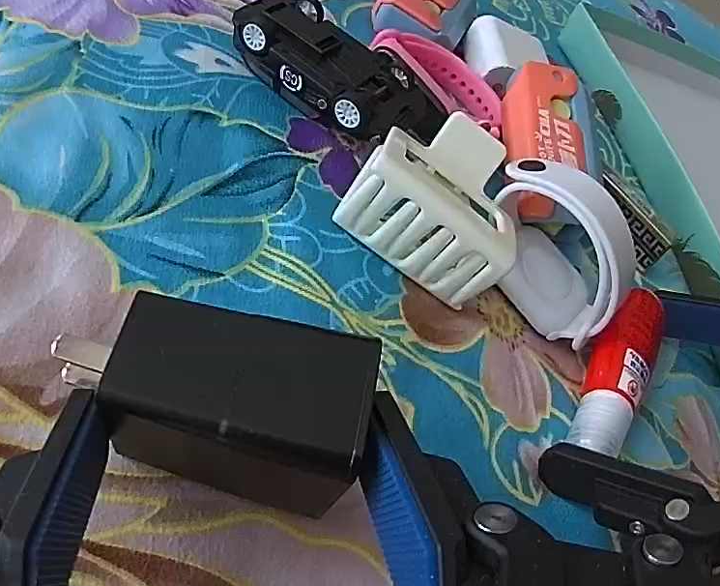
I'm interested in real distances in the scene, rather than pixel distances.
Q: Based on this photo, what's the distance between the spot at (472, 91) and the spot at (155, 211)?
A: Close to 16.0 centimeters.
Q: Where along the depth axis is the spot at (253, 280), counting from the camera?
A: I'd say 16.5 centimeters.
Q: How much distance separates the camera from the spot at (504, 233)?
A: Around 17.6 centimeters.
